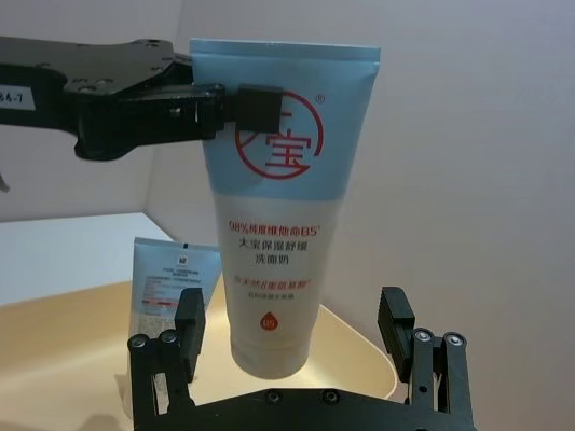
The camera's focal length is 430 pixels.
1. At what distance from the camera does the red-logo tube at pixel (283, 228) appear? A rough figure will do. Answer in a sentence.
In camera coordinates, the red-logo tube at pixel (283, 228) has a depth of 194 millimeters.
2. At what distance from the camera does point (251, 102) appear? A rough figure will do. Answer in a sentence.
In camera coordinates, point (251, 102) has a depth of 167 millimeters.
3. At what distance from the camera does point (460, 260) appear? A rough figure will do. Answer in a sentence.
In camera coordinates, point (460, 260) has a depth of 403 millimeters.
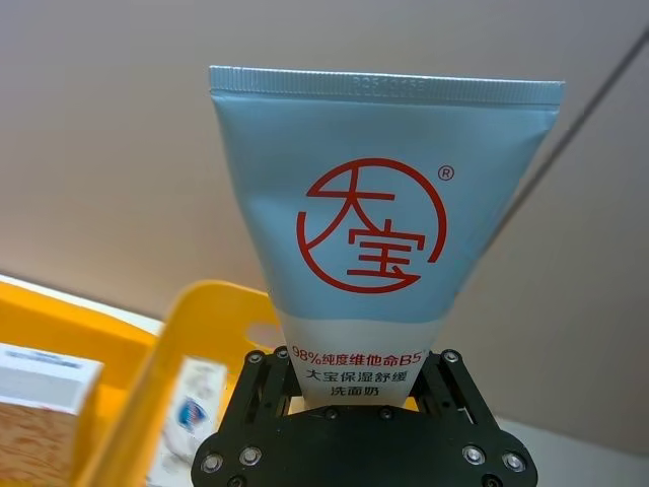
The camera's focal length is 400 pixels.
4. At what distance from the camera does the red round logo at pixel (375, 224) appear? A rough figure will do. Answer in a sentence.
In camera coordinates, the red round logo at pixel (375, 224) has a depth of 95 millimeters.
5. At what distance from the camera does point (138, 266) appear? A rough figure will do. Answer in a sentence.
In camera coordinates, point (138, 266) has a depth of 376 millimeters.
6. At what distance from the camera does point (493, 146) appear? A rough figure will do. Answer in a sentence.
In camera coordinates, point (493, 146) has a depth of 86 millimeters.
